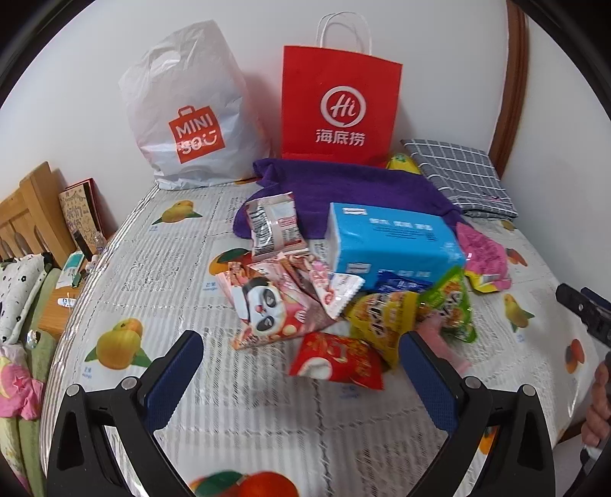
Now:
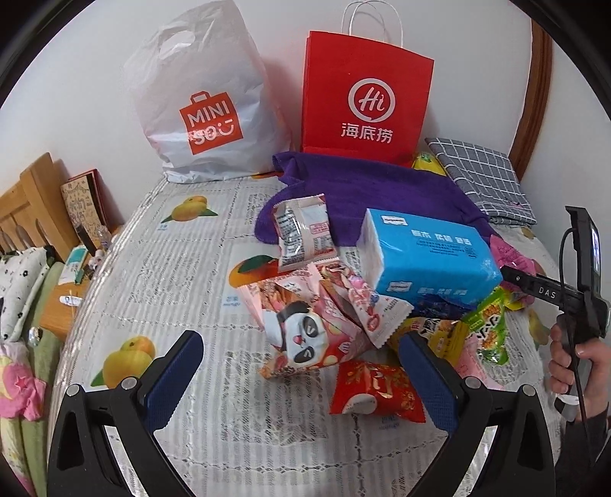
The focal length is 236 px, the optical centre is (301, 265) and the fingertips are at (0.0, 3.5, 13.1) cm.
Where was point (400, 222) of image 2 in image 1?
[360, 212]
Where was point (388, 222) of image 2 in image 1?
[349, 212]
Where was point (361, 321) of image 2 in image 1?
[319, 297]
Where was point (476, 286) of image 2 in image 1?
[438, 267]
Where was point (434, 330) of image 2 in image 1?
[385, 302]
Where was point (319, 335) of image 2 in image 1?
[277, 305]
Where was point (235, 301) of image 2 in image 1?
[213, 286]
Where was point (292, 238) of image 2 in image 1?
[263, 231]
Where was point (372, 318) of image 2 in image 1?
[329, 294]
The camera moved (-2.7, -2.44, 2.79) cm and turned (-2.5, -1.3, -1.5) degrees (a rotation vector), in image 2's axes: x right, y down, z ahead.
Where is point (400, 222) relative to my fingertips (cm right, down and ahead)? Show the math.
Match in image 1: (360, 212)
Lens distortion: too large to triangulate
Depth by eye ≈ 21.9 cm
Right of the camera ≈ 10.0 cm
Down from the camera ≈ -4.3 cm
From the fingertips = (right, down, depth) - fingertips = (10.0, -4.3, 21.9) - (0.0, 3.5, 13.1) = (10.0, -7.8, 8.8) cm
If I closed now, would that point be between the fingertips? no
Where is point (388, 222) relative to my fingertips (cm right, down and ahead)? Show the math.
Match in image 1: (349, 212)
Lens distortion: too large to triangulate
Depth by eye ≈ 22.0 cm
Right of the camera ≈ 8.7 cm
Down from the camera ≈ -4.3 cm
From the fingertips = (right, down, depth) - fingertips = (8.7, -4.3, 22.0) - (0.0, 3.5, 13.1) = (8.7, -7.8, 8.9) cm
If I closed now, would that point be between the fingertips? no
